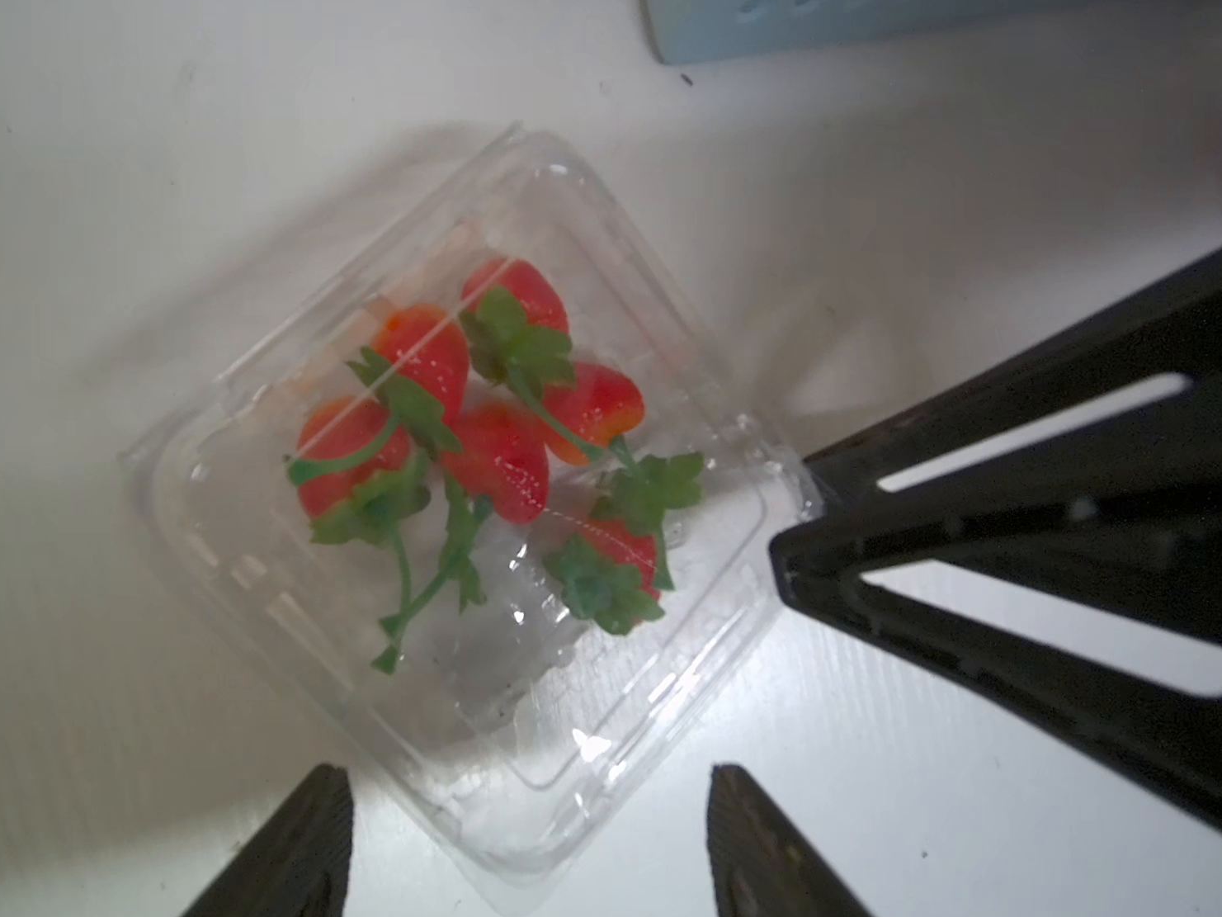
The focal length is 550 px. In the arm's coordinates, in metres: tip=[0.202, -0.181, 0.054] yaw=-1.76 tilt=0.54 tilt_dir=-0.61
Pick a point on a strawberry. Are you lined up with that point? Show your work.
Strawberry: pixel (502, 463)
Where the gripper would land: (491, 704)
Gap right in the picture: about 0.001 m
Gap up in the picture: about 0.054 m
Picture right, in the arm's axes = (cos(yaw), sin(yaw)) = (cos(-1.76), sin(-1.76)) = (-0.188, -0.982)
Picture up, in the arm's axes = (-sin(yaw), cos(yaw)) = (0.982, -0.188)
Move = gap right * picture right + gap up * picture up = 0.001 * (-0.188, -0.982) + 0.054 * (0.982, -0.188) = (0.053, -0.011) m
Goal = tip + move = (0.202, -0.181) + (0.053, -0.011) = (0.255, -0.192) m
Distance to move = sqrt(0.053^2 + (-0.011)^2) = 0.054 m
Lined up (within 0.02 m)? 0.054 >= 0.02, so no
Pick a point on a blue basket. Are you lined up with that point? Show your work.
Blue basket: pixel (711, 22)
Where the gripper would land: (491, 704)
Gap right in the picture: about 0.052 m
Gap up in the picture: about 0.155 m
Picture right, in the arm's axes = (cos(yaw), sin(yaw)) = (cos(-1.76), sin(-1.76)) = (-0.188, -0.982)
Picture up, in the arm's axes = (-sin(yaw), cos(yaw)) = (0.982, -0.188)
Move = gap right * picture right + gap up * picture up = 0.052 * (-0.188, -0.982) + 0.155 * (0.982, -0.188) = (0.142, -0.080) m
Goal = tip + move = (0.202, -0.181) + (0.142, -0.080) = (0.344, -0.261) m
Distance to move = sqrt(0.142^2 + (-0.080)^2) = 0.163 m
Lined up (within 0.02 m)? 0.163 >= 0.02, so no
